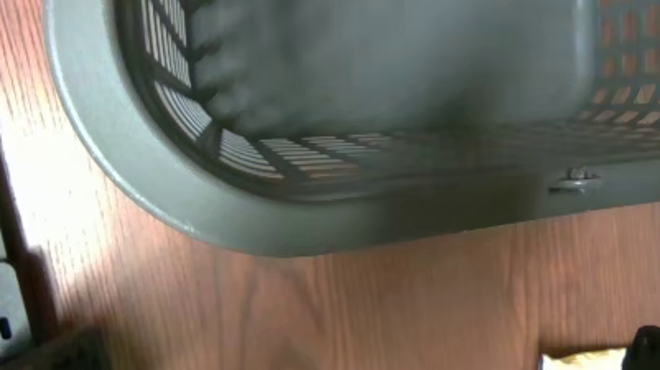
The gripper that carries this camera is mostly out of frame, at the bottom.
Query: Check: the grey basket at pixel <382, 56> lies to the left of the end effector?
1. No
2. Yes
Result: 1
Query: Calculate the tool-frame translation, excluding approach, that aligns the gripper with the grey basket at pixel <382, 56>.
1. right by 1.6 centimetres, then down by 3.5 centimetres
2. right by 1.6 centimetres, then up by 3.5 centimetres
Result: 1
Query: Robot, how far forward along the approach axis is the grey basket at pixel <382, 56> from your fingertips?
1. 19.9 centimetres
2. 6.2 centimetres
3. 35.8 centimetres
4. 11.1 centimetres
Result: 3
